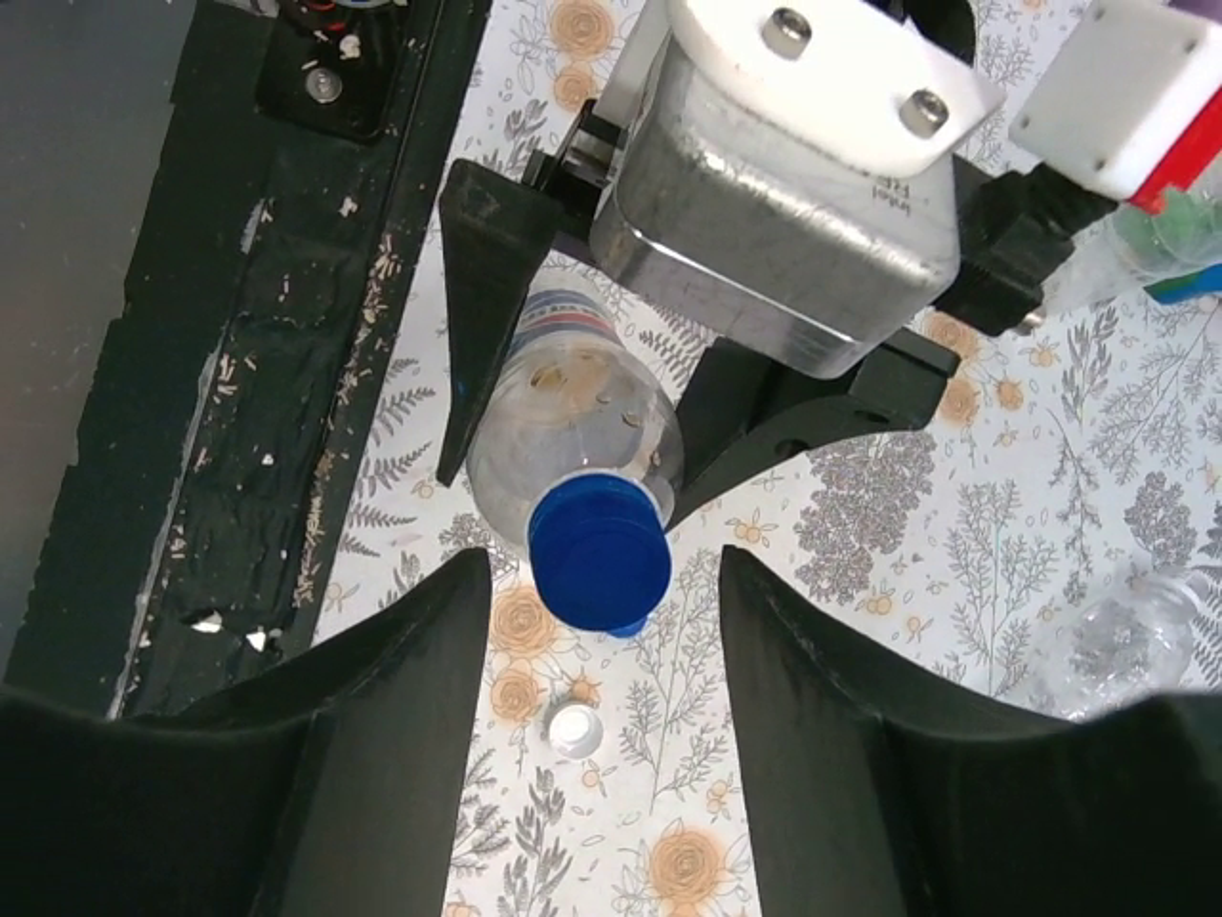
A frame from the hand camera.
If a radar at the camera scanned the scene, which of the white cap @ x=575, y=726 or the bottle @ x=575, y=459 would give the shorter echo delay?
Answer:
the bottle
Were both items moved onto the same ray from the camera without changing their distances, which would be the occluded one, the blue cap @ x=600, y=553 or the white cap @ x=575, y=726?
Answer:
the white cap
